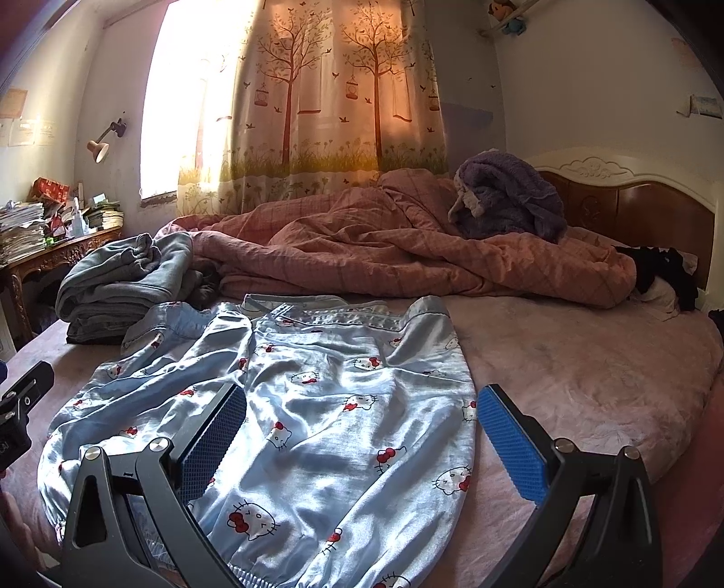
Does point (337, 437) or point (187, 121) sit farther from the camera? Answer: Point (187, 121).
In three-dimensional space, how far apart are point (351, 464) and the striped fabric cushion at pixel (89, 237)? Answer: I'd need a view that shows the striped fabric cushion, and this one doesn't.
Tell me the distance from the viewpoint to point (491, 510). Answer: 5.6 inches.
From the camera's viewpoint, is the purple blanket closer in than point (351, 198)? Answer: Yes.
